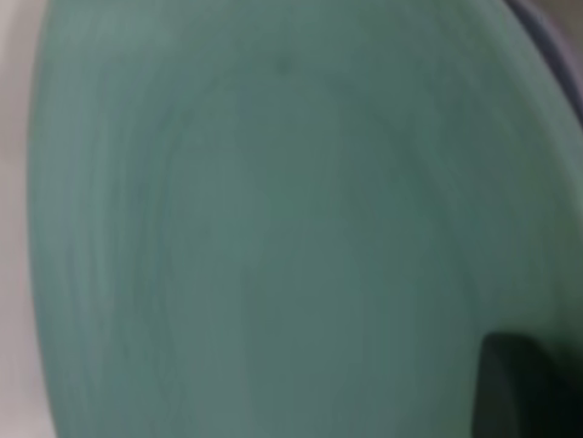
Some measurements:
Question: Is the point at 487,428 located more distant from the camera compared to the point at 9,51? Write 1 for yes and 0 for no.
Answer: 0

Question: Is the point at 529,385 located more distant from the camera compared to the point at 17,66? Write 1 for yes and 0 for no.
Answer: 0

Question: Looking at this photo, what's the depth of the point at 16,274? I need it in cm. Roughly is fine.
Answer: About 37 centimeters from the camera.

Question: How far into the scene is the point at 5,226, counting from the camera? I need it in cm. Roughly is fine.
Answer: The point at 5,226 sits about 36 centimeters away.

Question: the depth at the point at 1,58? I need it in cm. Roughly is fine.
Answer: I'd say 34 centimeters.

